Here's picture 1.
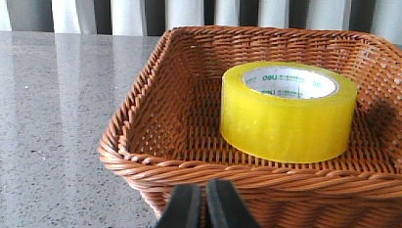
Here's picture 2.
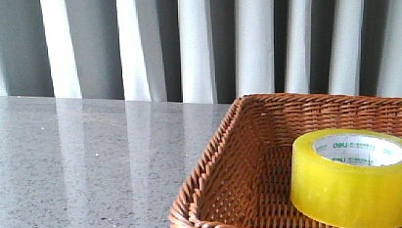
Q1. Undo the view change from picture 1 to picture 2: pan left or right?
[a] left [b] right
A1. [b] right

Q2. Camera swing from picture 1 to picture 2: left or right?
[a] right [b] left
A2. [b] left

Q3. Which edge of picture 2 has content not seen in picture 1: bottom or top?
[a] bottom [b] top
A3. [b] top

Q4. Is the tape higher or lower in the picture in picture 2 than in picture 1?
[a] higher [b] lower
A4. [b] lower

